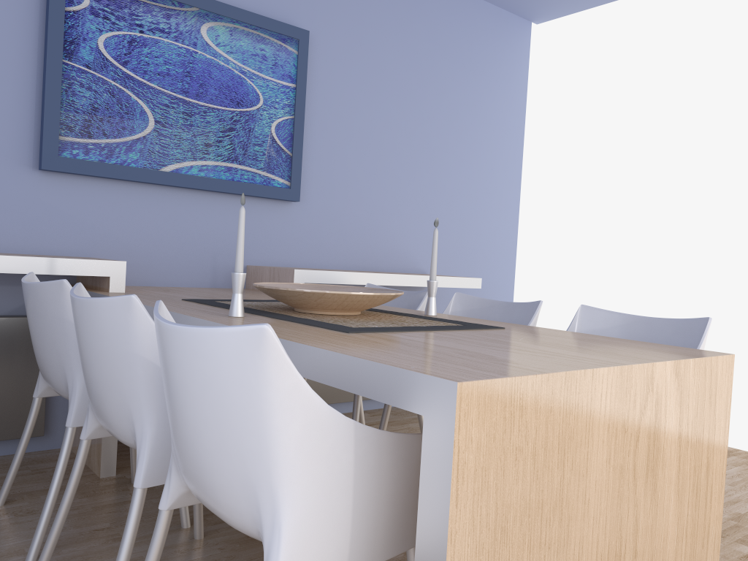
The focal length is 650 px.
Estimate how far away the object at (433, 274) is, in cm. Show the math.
Endpoints: (436, 218), (430, 316)
Actual size ≈ 34.6 cm
Size in the image = √((436 − 430)² + (316 − 218)²) = 98 px
Distance from the camera = focal length × actual size / size in the image = 650 × 34.6 / 98 = 229.5 cm
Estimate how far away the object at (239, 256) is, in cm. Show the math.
Endpoints: (243, 193), (236, 316)
Actual size ≈ 34.7 cm
Size in the image = √((243 − 236)² + (316 − 193)²) = 123 px
Distance from the camera = focal length × actual size / size in the image = 650 × 34.7 / 123 = 183.4 cm
